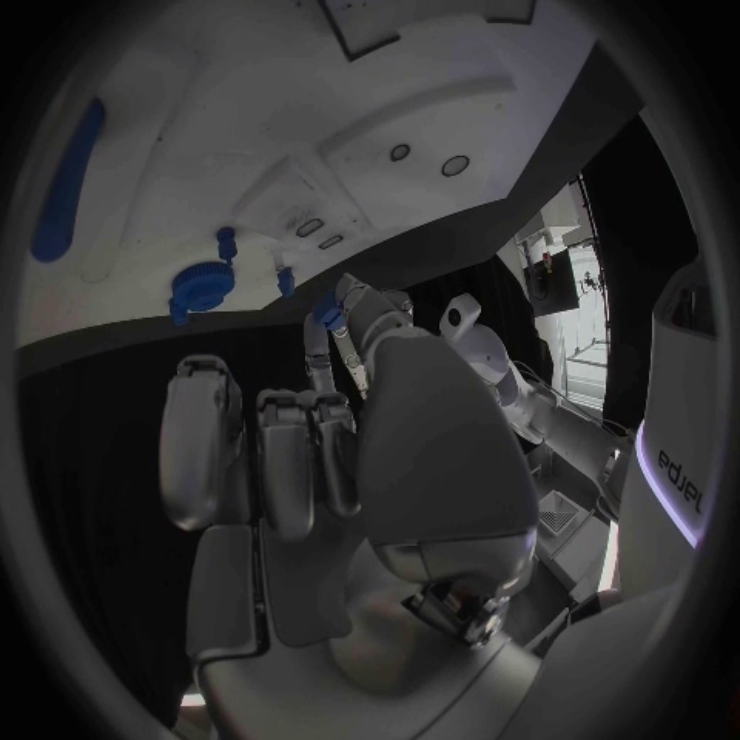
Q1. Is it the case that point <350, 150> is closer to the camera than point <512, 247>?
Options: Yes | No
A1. Yes

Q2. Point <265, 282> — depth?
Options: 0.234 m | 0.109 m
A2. 0.234 m

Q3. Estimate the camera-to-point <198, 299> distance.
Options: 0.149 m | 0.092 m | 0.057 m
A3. 0.149 m

